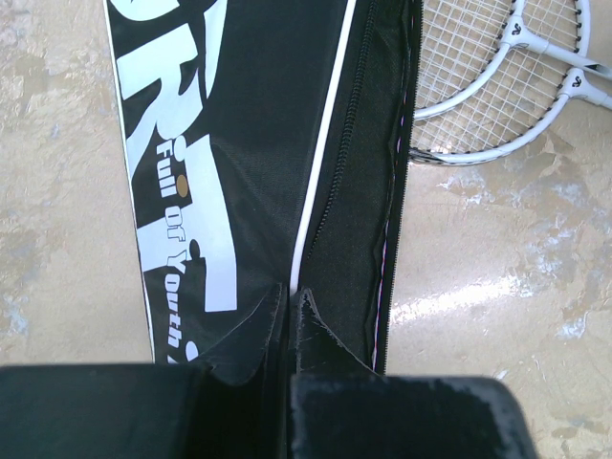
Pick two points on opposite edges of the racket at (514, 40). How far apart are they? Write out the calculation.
Real size ~ 12.6 cm
Edge pixels: (420, 60), (589, 25)
Size in pixels = sqrt((589 - 420)**2 + (60 - 25)**2) = 173 px
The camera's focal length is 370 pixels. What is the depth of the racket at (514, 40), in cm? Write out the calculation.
Distance = focal length * real size / size in pixels = 370 * 12.6 / 173 = 26.9 cm
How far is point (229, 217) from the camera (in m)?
0.17
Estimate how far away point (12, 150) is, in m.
0.27
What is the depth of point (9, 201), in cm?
26.7
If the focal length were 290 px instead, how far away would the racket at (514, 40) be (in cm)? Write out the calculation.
Distance = focal length * real size / size in pixels = 290 * 12.6 / 173 = 21.1 cm
